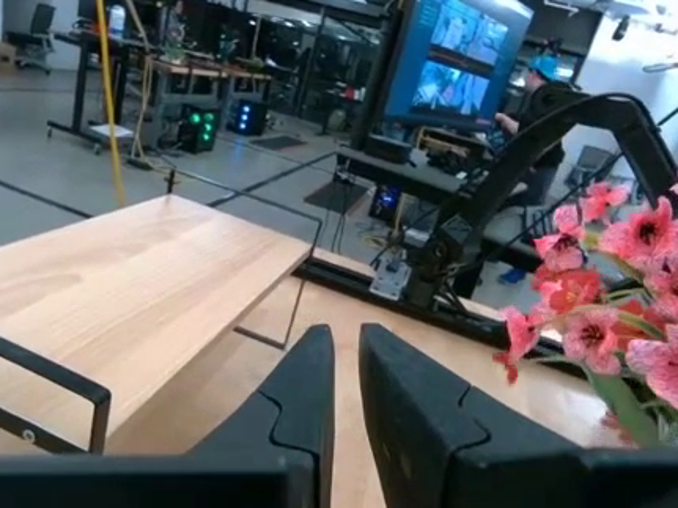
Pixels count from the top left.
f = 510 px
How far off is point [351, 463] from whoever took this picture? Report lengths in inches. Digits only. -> 19.9
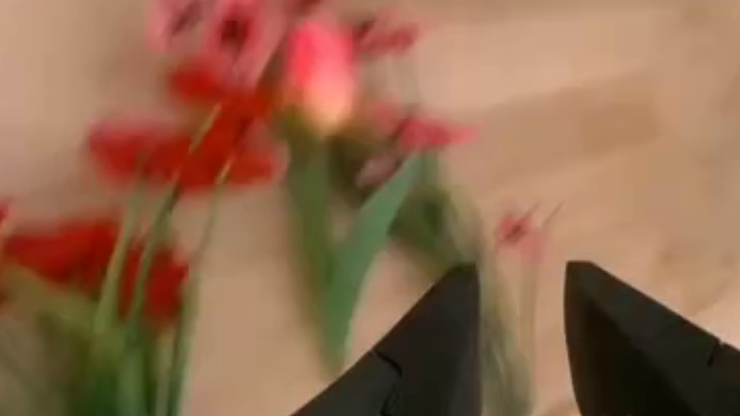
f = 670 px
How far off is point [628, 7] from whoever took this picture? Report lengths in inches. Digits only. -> 17.2
